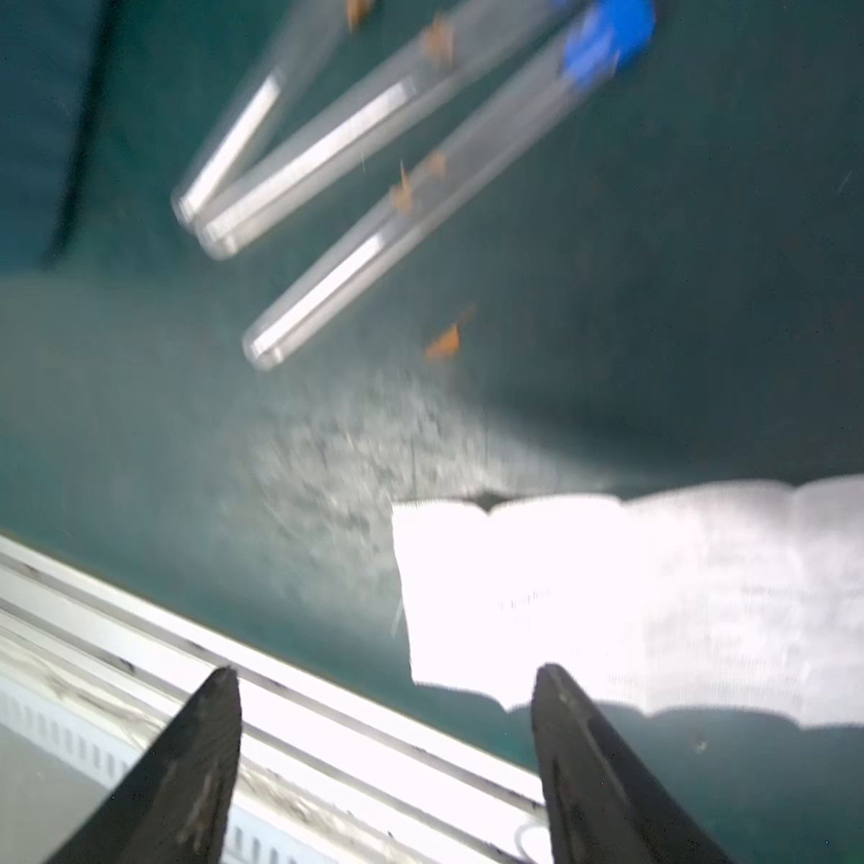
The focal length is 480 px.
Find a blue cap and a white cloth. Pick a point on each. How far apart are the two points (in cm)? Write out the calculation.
Blue cap: pixel (615, 28), depth ≈ 13.6 cm
White cloth: pixel (811, 604), depth ≈ 14.7 cm
Offset in the image plane ≈ 16.8 cm
Depth offset = 14.7 - 13.6 = 1.1 cm
Distance = √(offset in the image plane² + depth offset²) = √(16.8² + 1.1²) = 16.8 cm
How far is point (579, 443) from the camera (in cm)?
16.3
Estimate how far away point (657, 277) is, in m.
0.147
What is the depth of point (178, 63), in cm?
18.9
